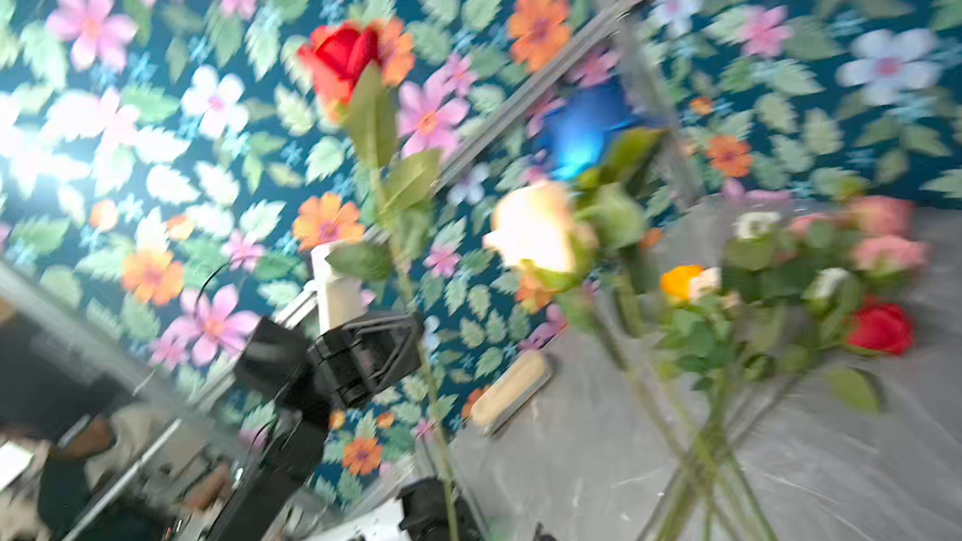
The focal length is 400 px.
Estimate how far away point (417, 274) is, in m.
0.80
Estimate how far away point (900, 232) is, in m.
0.52
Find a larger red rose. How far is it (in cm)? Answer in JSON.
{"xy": [884, 332], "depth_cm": 42.6}
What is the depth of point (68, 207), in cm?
62.6
